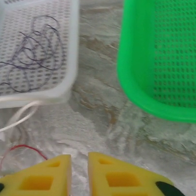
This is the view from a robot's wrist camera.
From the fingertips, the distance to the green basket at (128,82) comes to 0.138 meters.
